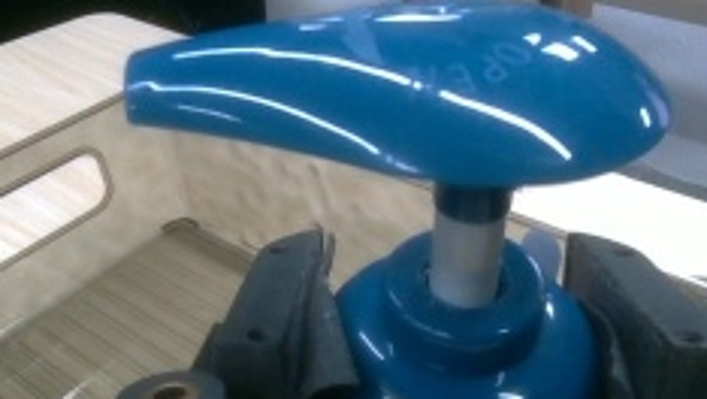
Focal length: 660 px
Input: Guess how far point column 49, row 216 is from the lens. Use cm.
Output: Roughly 35.8 cm
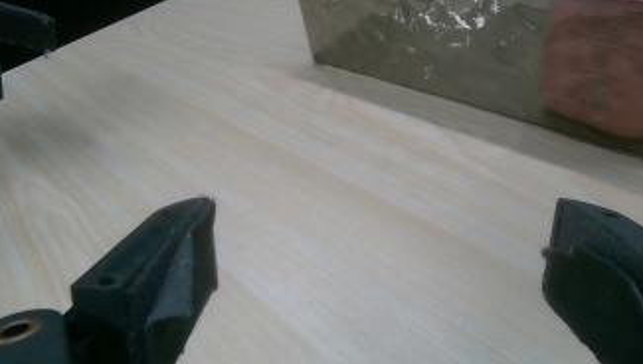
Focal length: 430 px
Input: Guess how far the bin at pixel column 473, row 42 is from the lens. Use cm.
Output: Roughly 23.8 cm
